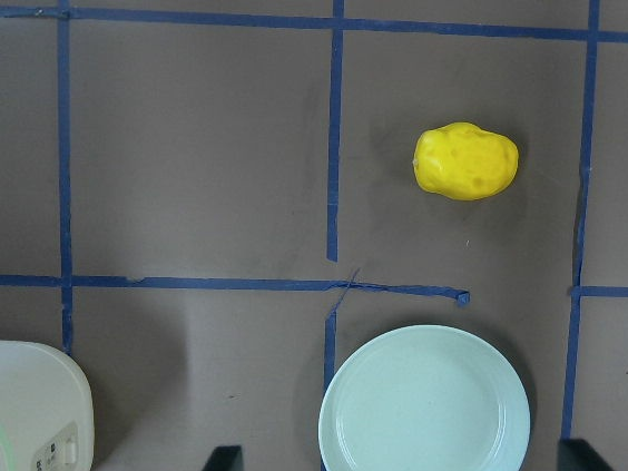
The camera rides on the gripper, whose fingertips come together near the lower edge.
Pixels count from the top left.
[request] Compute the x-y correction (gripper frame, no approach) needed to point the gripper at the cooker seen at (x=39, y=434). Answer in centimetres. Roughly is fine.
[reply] 25 to the left, 9 down
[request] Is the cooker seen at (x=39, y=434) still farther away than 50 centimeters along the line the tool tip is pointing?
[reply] no
